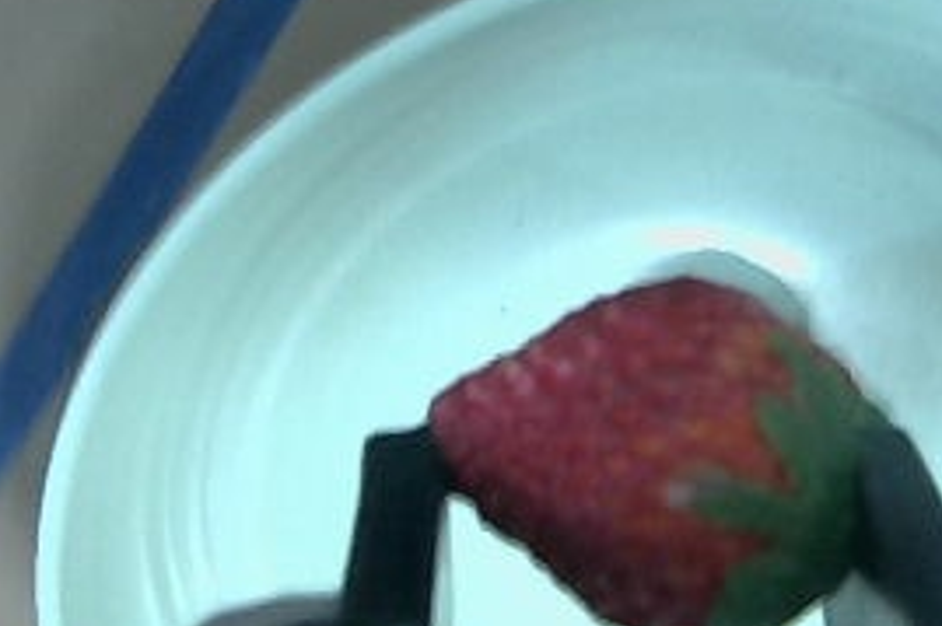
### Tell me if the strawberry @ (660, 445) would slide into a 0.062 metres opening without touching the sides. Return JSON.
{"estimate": true}

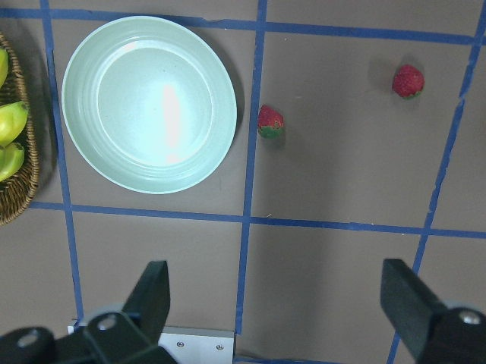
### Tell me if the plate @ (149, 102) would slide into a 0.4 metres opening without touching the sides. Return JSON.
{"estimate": true}

